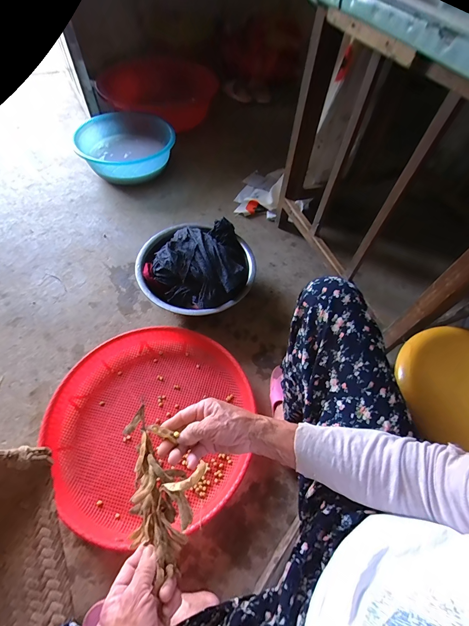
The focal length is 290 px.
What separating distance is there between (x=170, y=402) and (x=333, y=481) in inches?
18.28

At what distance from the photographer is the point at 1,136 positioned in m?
1.333

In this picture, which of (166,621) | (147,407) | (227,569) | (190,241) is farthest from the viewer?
(190,241)

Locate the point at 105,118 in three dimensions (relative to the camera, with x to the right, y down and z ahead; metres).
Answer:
(-0.571, -0.862, 1.296)

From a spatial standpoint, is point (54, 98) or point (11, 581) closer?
point (11, 581)

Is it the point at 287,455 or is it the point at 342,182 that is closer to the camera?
the point at 287,455

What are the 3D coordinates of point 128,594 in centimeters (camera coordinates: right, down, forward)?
(-10.5, 28.0, 29.1)

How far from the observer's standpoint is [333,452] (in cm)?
34.7

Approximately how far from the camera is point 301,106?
84.0 centimetres

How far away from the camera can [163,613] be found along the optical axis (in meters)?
0.307

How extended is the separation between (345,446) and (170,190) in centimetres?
119.8

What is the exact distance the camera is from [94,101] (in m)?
1.331

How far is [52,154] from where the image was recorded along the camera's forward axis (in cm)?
130.7

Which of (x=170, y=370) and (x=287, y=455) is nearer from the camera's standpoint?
(x=287, y=455)

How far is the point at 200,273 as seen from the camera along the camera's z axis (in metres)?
0.782

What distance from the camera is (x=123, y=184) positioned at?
4.064 ft

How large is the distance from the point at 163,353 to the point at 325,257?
55.4cm

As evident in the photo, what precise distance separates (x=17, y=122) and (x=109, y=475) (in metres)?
1.676

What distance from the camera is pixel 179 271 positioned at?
30.81 inches

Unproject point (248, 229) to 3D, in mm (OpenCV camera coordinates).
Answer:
(52, -318, 1121)

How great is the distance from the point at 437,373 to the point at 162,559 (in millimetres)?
512

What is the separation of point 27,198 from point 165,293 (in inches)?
32.56

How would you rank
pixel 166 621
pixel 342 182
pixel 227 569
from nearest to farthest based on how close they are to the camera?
pixel 166 621
pixel 227 569
pixel 342 182
